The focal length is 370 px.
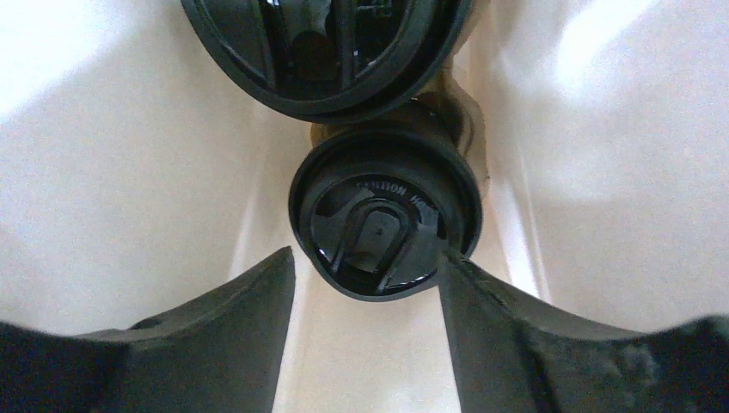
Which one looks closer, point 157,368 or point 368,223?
point 157,368

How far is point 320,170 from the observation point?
16.1 cm

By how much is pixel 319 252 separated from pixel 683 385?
147 millimetres

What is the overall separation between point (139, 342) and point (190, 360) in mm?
13

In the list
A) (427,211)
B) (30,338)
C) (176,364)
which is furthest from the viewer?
(427,211)

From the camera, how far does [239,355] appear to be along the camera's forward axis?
8.8 cm

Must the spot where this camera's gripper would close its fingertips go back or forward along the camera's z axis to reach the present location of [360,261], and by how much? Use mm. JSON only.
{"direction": "forward", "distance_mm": 26}

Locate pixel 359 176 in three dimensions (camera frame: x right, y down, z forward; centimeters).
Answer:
(-0.3, -1.4, 15.6)

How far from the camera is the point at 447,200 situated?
16.5 centimetres

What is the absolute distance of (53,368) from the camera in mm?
41

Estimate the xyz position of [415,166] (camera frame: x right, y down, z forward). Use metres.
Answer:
(0.020, -0.019, 0.158)

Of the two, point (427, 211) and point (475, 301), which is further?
point (427, 211)

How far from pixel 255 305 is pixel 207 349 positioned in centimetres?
2.9

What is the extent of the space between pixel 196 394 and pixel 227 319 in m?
0.018

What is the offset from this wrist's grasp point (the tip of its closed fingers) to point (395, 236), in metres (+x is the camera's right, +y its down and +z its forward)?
(0.013, -0.007, 0.019)

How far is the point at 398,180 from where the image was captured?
15.8cm

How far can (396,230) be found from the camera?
167mm

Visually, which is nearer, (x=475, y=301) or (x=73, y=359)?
(x=73, y=359)

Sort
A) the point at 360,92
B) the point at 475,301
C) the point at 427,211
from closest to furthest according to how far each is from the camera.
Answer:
the point at 475,301, the point at 360,92, the point at 427,211

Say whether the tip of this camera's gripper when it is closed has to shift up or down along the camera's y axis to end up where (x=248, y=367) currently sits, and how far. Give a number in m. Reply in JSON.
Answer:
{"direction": "down", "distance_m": 0.022}

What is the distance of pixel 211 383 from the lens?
0.239 ft

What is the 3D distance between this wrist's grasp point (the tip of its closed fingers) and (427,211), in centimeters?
3.6

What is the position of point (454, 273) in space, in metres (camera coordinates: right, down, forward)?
(0.029, 0.021, 0.124)

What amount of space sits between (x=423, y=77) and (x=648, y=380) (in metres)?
0.114

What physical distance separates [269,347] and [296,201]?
0.246 ft

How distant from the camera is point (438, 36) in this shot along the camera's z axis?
0.128 metres

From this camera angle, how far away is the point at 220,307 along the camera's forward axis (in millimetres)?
86
